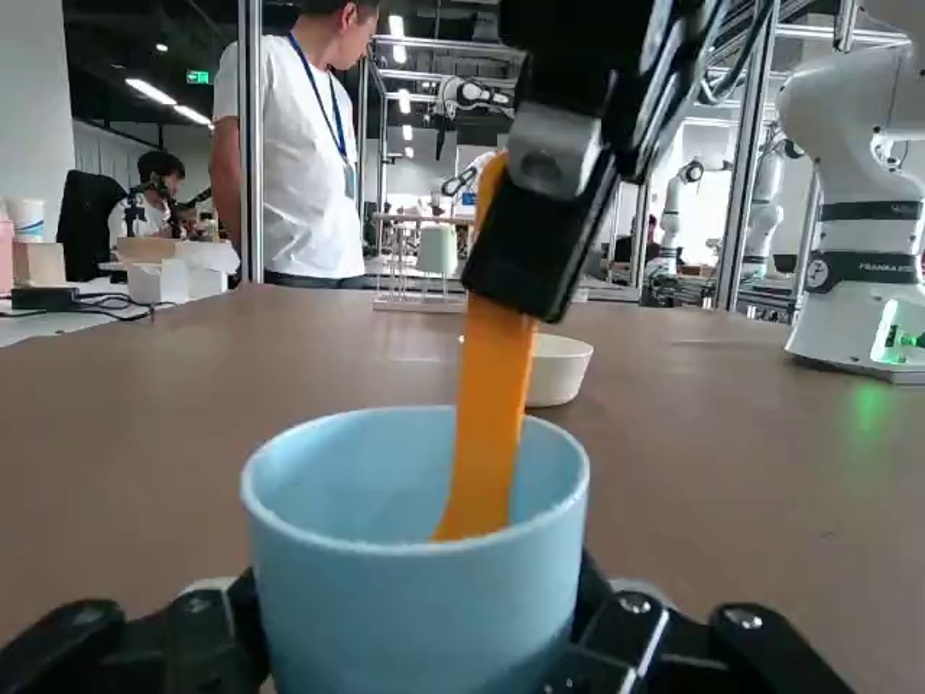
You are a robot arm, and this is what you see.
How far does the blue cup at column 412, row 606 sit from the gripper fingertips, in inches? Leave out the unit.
2.8
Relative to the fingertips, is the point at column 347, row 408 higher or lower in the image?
higher
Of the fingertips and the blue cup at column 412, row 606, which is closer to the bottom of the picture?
the blue cup at column 412, row 606
